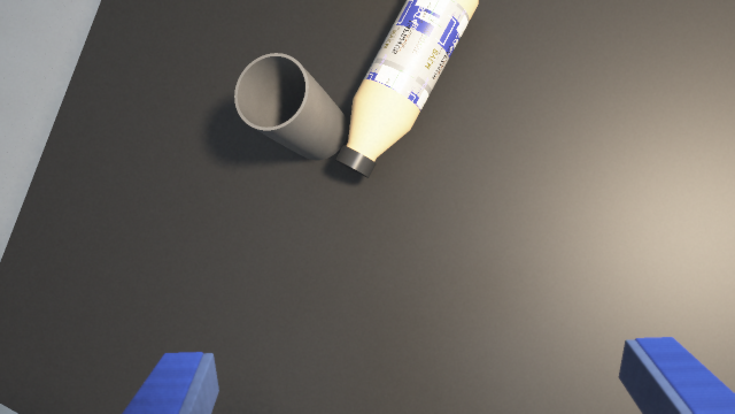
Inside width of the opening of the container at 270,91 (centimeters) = 5.2 cm
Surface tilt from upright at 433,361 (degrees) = 90°
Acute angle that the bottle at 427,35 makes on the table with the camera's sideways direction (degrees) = 60°
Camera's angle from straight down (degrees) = 18°
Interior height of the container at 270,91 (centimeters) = 9.1 cm
